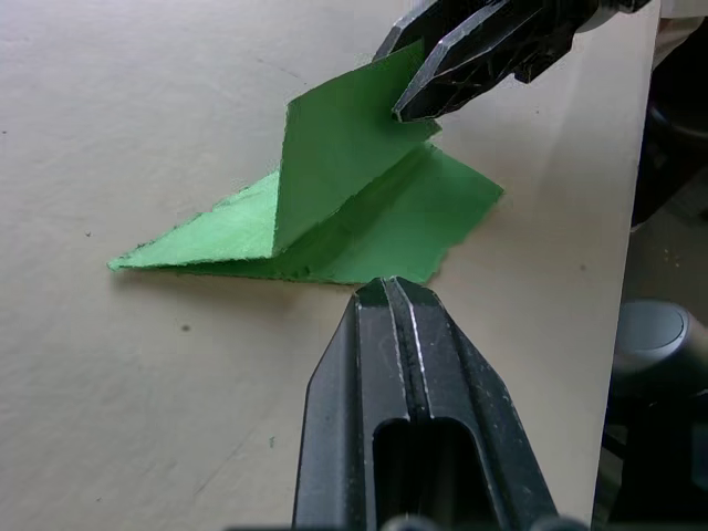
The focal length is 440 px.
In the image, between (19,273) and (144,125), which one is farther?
(144,125)

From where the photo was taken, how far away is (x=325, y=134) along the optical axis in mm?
148

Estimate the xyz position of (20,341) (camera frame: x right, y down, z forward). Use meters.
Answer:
(-0.089, 0.021, 0.115)

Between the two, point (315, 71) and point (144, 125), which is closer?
point (144, 125)

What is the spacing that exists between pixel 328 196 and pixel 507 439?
11.3cm

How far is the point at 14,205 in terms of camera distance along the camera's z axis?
0.133 m

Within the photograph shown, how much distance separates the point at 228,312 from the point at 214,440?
1.51 inches

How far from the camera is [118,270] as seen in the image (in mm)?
134

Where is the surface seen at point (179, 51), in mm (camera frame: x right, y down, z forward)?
(-80, -97, 197)

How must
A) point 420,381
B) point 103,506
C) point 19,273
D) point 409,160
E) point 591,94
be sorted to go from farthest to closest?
point 591,94, point 409,160, point 19,273, point 103,506, point 420,381

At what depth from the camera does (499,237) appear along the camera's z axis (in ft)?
0.645

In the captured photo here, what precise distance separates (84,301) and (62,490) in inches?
1.98

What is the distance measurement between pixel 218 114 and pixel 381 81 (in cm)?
7.1

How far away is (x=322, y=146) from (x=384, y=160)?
0.038 meters

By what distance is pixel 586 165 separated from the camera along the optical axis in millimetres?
249

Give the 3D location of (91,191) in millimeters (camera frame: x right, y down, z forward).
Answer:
(-89, -24, 146)

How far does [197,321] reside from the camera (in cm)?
13.3

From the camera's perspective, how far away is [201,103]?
186 millimetres

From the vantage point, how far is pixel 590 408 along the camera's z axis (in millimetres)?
160

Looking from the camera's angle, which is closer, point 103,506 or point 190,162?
point 103,506

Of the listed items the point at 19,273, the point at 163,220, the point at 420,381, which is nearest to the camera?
the point at 420,381

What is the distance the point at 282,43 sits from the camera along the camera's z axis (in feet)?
0.726

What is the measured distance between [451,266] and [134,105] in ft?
0.471
